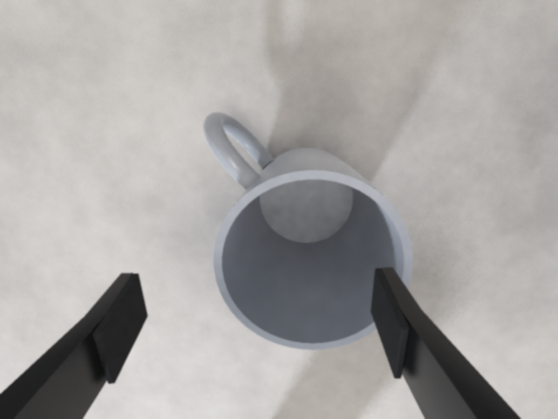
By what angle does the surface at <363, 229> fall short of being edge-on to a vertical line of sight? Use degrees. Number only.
4
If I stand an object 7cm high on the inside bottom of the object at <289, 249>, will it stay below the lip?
yes
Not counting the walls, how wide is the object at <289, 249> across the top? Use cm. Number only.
8
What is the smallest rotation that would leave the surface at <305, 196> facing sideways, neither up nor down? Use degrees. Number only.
90
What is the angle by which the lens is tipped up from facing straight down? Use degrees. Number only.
18
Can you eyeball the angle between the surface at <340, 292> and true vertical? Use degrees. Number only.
3
